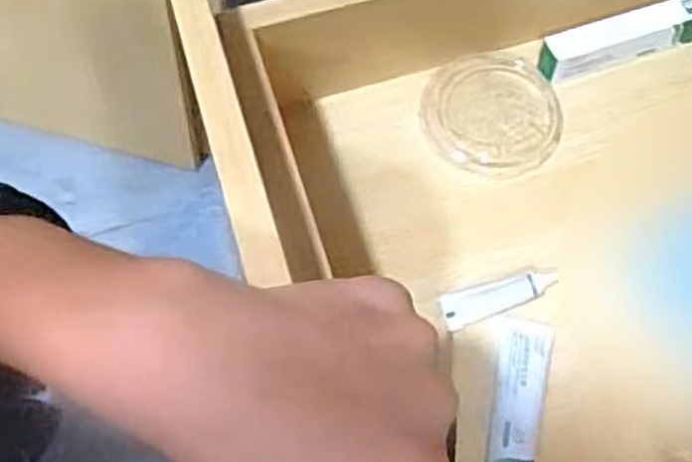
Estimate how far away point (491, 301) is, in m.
0.408
